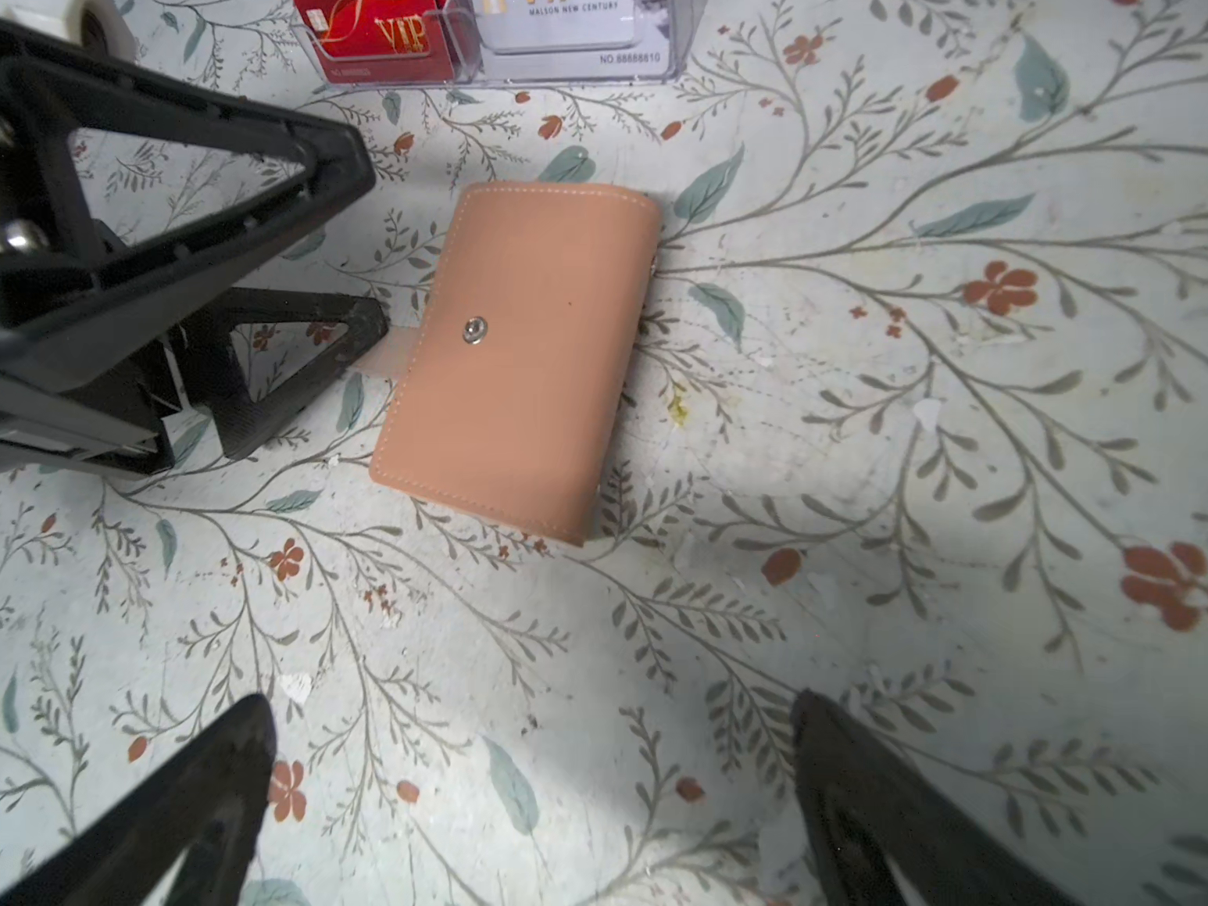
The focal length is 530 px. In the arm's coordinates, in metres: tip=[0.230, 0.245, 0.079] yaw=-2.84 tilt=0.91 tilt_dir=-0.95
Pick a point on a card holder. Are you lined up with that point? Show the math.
Card holder: pixel (519, 357)
Spot straight below the gripper: (616, 696)
Gap right in the picture ≈ -0.017 m
Gap up in the picture ≈ 0.089 m
Picture right, in the arm's axes = (cos(yaw), sin(yaw)) = (cos(-2.84), sin(-2.84)) = (-0.955, -0.297)
Picture up, in the arm's axes = (-sin(yaw), cos(yaw)) = (0.297, -0.955)
Move = gap right × picture right + gap up × picture up = -0.017 × (-0.955, -0.297) + 0.089 × (0.297, -0.955) = (0.043, -0.080) m
Target = tip + move = (0.230, 0.245) + (0.043, -0.080) = (0.273, 0.165) m
Distance to move = √(0.043² + (-0.080)²) = 0.091 m
Lined up (within 0.02 m)? 0.091 ≥ 0.02, so no
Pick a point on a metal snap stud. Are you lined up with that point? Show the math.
Metal snap stud: pixel (474, 330)
Spot straight below the gripper: (616, 696)
Gap right in the picture ≈ -0.032 m
Gap up in the picture ≈ 0.100 m
Picture right, in the arm's axes = (cos(yaw), sin(yaw)) = (cos(-2.84), sin(-2.84)) = (-0.955, -0.297)
Picture up, in the arm's axes = (-sin(yaw), cos(yaw)) = (0.297, -0.955)
Move = gap right × picture right + gap up × picture up = -0.032 × (-0.955, -0.297) + 0.100 × (0.297, -0.955) = (0.060, -0.086) m
Target = tip + move = (0.230, 0.245) + (0.060, -0.086) = (0.290, 0.159) m
Distance to move = √(0.060² + (-0.086)²) = 0.105 m
Lined up (within 0.02 m)? 0.105 ≥ 0.02, so no
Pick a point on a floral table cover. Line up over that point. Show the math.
Floral table cover: pixel (951, 455)
Spot straight below the gripper: (616, 696)
Gap right in the picture ≈ 0.094 m
Gap up in the picture ≈ 0.056 m
Picture right, in the arm's axes = (cos(yaw), sin(yaw)) = (cos(-2.84), sin(-2.84)) = (-0.955, -0.297)
Picture up, in the arm's axes = (-sin(yaw), cos(yaw)) = (0.297, -0.955)
Move = gap right × picture right + gap up × picture up = 0.094 × (-0.955, -0.297) + 0.056 × (0.297, -0.955) = (-0.073, -0.081) m
Target = tip + move = (0.230, 0.245) + (-0.073, -0.081) = (0.157, 0.164) m
Distance to move = √((-0.073)² + (-0.081)²) = 0.109 m
Lined up before moving (within 0.02 m)? 0.109 ≥ 0.02, so no
